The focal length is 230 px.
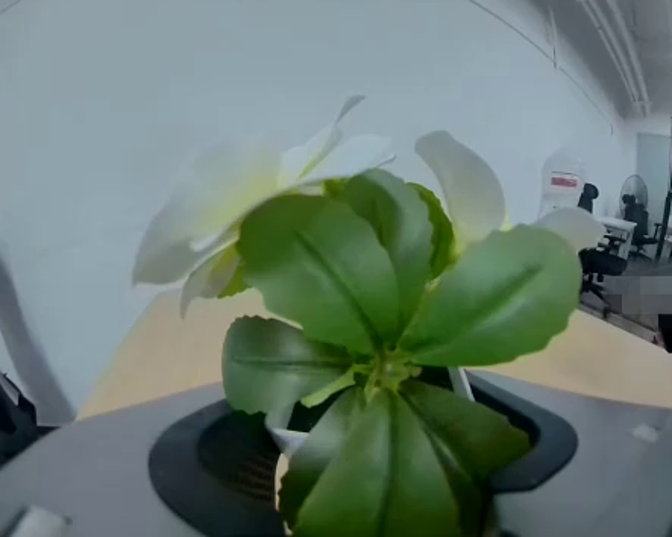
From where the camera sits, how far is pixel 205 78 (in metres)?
0.549

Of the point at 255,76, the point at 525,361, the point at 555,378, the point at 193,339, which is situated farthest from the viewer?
the point at 255,76

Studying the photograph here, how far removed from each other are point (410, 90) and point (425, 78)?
11.2 cm

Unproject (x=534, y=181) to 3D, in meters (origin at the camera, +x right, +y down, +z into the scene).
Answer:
(1.344, -0.611, 1.169)

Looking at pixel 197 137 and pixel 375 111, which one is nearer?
pixel 197 137

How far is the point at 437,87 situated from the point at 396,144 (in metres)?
0.361

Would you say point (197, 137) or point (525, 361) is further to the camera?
point (197, 137)

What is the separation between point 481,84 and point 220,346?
1.488 metres

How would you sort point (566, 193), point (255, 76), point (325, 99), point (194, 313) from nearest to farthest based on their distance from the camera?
point (194, 313) → point (255, 76) → point (325, 99) → point (566, 193)

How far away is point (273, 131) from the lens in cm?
67.2

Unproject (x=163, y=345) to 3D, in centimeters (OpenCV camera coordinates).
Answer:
(-36.1, 15.6, 41.2)

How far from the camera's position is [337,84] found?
26.54 inches

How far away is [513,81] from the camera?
0.869 m

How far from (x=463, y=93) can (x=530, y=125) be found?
2.196ft

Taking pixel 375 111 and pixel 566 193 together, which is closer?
pixel 375 111

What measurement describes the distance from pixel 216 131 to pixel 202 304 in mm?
518

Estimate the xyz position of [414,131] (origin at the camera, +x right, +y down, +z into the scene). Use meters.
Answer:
(0.309, -0.564, 0.813)

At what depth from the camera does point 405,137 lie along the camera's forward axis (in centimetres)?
81.1

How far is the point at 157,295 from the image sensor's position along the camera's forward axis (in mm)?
686

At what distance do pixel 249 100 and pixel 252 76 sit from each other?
0.276 ft

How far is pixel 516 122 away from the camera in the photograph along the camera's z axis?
3.162ft

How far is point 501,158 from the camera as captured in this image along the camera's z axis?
3.300 ft

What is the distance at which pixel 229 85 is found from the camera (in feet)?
1.909
